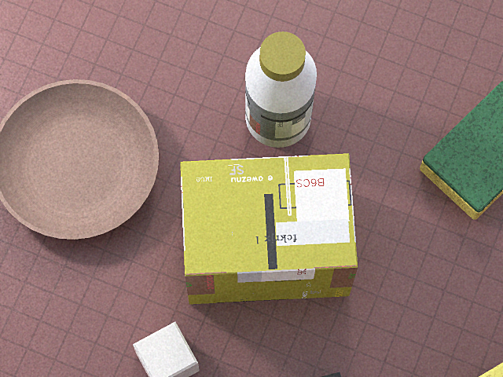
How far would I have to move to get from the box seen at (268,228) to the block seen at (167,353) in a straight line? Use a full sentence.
The direct distance between the box seen at (268,228) and the block seen at (167,353) works out to 112 mm.
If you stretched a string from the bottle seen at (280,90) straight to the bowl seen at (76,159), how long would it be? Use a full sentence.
distance from the bottle seen at (280,90) to the bowl seen at (76,159) is roughly 173 mm
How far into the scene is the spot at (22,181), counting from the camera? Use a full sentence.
The spot at (22,181) lies at roughly 1065 mm from the camera.
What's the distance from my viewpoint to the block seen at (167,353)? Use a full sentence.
In camera coordinates, the block seen at (167,353) has a depth of 1003 mm.
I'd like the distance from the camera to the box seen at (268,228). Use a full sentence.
From where the picture was taken, the box seen at (268,228) is about 976 mm away.
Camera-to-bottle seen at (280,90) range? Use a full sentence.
Seen from the camera, the bottle seen at (280,90) lies at a depth of 989 mm.
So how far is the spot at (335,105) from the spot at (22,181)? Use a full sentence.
The vector from the spot at (335,105) to the spot at (22,181) has a length of 233 mm.
